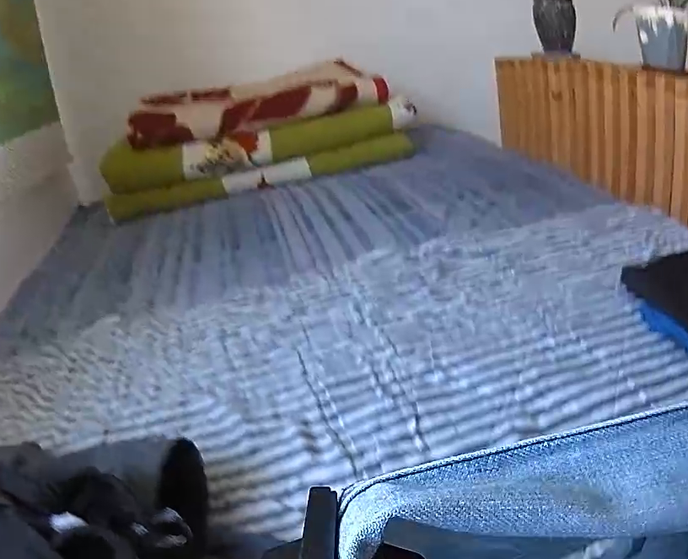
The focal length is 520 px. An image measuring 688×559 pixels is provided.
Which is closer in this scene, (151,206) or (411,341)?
(411,341)

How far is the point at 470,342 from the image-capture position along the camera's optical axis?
604 mm

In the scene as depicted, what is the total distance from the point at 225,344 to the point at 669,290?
590mm

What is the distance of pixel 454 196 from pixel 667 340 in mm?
622

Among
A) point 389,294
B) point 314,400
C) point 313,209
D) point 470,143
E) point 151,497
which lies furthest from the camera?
point 470,143

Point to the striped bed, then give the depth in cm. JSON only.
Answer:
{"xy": [338, 314], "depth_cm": 71.6}

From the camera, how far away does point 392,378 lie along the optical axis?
0.568 metres

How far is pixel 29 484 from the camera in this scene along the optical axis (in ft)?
1.142

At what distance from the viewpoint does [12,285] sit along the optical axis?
1139 mm

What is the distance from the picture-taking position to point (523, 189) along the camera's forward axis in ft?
3.552

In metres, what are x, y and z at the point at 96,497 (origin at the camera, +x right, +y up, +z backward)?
(-0.192, -0.161, -0.341)

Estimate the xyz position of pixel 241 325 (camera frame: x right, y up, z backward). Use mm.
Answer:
(-147, -64, -733)

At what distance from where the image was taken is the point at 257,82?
1575 millimetres

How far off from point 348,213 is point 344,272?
0.943 feet

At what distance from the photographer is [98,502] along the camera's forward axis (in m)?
0.338

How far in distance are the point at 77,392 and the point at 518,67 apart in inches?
49.33

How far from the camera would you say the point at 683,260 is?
0.609 m

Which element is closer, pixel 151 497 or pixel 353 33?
pixel 151 497
